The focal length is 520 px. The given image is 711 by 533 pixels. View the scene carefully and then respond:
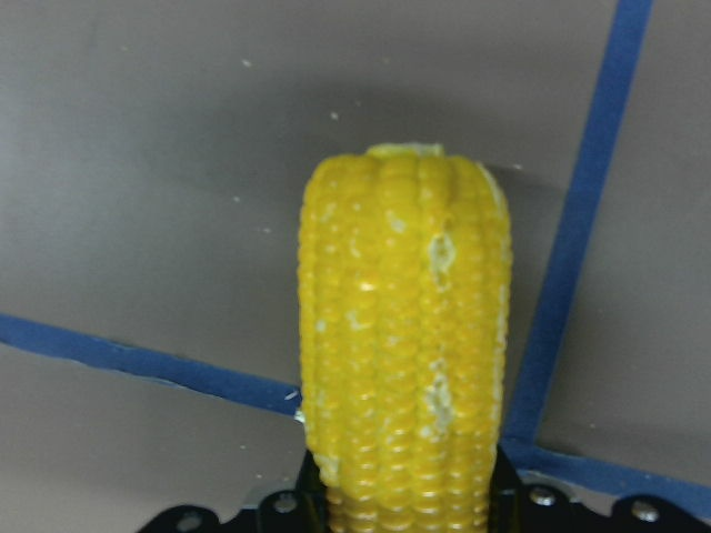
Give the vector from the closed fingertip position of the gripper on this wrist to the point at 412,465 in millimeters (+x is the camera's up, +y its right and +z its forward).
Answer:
(15, -1, -50)

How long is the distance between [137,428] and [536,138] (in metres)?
0.155

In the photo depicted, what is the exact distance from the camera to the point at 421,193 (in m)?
0.105

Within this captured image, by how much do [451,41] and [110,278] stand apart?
0.418ft

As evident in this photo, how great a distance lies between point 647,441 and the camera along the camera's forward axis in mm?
161

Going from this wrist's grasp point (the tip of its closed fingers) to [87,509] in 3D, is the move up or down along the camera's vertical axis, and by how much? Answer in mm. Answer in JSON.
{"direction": "down", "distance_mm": 23}

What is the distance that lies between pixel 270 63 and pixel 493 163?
0.241 feet

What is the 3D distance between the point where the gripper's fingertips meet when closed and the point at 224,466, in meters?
0.057

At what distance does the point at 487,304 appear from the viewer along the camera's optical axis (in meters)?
0.108

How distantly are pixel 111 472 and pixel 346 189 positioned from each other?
13.1cm

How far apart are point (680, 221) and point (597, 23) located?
6.3cm

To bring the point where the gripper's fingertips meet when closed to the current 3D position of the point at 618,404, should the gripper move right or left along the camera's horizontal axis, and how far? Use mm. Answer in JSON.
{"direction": "right", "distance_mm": 68}

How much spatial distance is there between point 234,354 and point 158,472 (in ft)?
0.156

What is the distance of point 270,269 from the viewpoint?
0.527ft

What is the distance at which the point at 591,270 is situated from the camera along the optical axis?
0.514 feet

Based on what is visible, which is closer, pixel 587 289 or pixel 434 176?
pixel 434 176

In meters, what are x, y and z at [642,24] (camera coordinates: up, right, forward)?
(0.071, 0.082, 0.149)

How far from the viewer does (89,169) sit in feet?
0.524

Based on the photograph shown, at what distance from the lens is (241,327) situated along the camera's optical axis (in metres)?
0.163

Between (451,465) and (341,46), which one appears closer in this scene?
(451,465)

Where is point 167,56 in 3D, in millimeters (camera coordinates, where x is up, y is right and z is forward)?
(64, -58, 155)

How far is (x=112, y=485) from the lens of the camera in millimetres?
170

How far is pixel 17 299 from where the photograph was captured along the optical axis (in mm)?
165

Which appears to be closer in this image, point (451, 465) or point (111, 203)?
point (451, 465)

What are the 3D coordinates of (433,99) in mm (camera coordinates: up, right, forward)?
(50, 22, 154)
